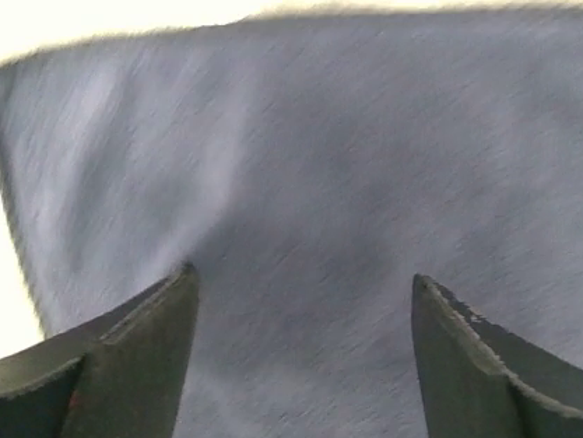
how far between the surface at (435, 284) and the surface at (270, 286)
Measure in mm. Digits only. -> 53
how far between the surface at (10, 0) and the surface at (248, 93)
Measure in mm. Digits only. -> 63
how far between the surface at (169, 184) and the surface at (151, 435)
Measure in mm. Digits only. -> 69
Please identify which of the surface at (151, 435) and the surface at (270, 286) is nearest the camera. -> surface at (151, 435)
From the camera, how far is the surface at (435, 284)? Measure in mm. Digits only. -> 132
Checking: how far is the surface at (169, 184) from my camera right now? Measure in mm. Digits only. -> 155
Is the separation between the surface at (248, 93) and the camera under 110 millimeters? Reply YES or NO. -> NO
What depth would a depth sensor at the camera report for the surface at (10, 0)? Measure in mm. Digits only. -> 141
